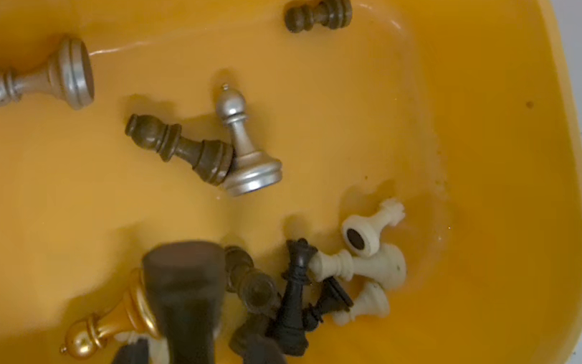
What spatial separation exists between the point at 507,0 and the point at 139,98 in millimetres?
147

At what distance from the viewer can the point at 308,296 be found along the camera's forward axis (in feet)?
0.75

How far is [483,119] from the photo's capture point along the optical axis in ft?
0.75

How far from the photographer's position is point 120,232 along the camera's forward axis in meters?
0.19

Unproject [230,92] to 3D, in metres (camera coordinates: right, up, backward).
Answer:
(-0.025, 0.034, -0.192)

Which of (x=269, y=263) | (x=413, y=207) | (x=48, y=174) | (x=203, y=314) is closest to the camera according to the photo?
(x=203, y=314)

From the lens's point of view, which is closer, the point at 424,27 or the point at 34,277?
the point at 34,277

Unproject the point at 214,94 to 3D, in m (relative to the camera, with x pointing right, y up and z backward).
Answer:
(-0.033, 0.035, -0.199)

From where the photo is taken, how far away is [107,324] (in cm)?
17.9

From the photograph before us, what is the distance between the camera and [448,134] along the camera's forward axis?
24.6cm

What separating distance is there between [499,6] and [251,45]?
0.10 metres

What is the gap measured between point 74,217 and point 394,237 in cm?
14.8

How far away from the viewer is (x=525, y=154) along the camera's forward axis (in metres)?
0.22

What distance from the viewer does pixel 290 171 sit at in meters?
0.22

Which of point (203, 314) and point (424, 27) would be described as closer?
point (203, 314)

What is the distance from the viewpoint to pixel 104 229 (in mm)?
185

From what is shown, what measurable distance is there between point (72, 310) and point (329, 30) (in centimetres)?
15.5

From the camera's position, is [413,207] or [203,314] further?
[413,207]

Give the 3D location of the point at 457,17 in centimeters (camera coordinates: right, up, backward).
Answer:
(7.0, 6.7, -21.6)

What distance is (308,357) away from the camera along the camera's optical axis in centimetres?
22.4

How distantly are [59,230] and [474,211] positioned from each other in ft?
0.60

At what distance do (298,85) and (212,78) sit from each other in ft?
0.13

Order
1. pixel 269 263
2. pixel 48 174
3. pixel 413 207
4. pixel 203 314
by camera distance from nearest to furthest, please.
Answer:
pixel 203 314 → pixel 48 174 → pixel 269 263 → pixel 413 207
